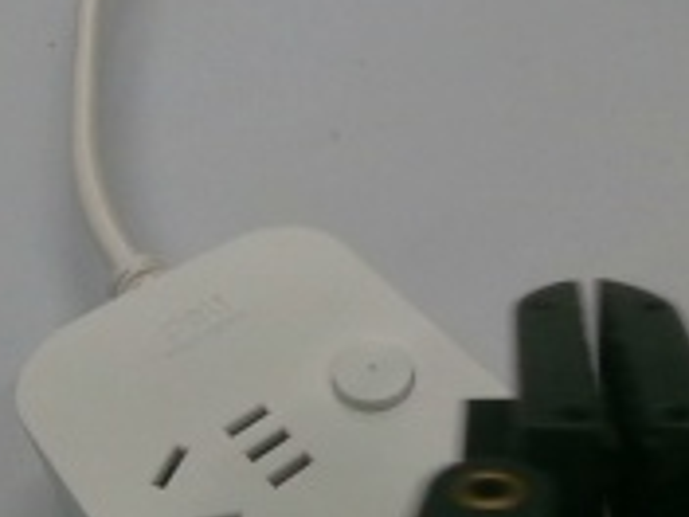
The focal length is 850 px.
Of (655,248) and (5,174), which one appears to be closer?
(655,248)

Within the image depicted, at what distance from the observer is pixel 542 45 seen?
282 millimetres

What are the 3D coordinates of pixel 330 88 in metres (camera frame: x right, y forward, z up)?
(-0.003, 0.268, 0.052)

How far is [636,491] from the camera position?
0.07 metres

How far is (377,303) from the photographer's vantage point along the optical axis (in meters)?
0.17

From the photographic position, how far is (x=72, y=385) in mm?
156

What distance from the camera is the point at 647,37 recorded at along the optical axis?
0.935ft

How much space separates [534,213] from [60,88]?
5.67 inches

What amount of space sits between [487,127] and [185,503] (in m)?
0.15

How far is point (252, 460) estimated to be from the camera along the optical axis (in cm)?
14.3

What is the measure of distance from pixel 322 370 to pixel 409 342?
17mm

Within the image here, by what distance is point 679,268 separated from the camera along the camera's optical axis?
0.685 feet

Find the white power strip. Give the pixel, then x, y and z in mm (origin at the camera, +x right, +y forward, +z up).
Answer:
(256, 424), at (-14, 148, -28)

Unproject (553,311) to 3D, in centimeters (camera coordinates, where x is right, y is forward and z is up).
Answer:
(2.4, 9.6, -0.6)

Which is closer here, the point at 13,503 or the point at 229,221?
the point at 13,503

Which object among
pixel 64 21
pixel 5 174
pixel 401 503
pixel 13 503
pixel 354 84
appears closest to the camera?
pixel 401 503

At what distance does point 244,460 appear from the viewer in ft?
0.47

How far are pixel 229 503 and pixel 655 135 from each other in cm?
17.4
